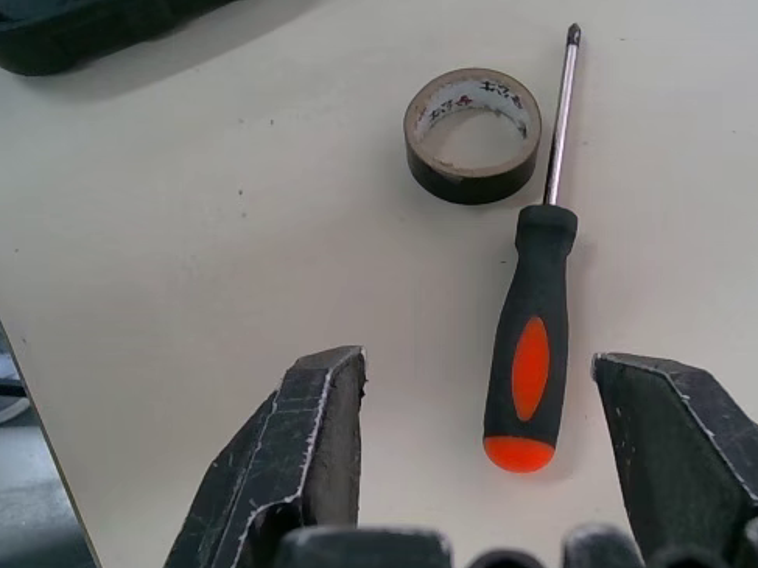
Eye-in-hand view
> I'm wondering whether the black-and-orange handle is less wide than 0.04 m. Answer yes or no.
Yes.
> How wide must the gripper open to fit around the small dark tape roll in metres? Tell me briefly.
0.050 m or so.
> Please tell me whether the small dark tape roll or the black-and-orange handle is farther from the camera. Answer in a sentence.
The small dark tape roll is farther.
> What distance separates the small dark tape roll at (464, 89) from the black-and-orange handle at (522, 417) in metres? Tell me briefly.
Roughly 0.136 m in a straight line.
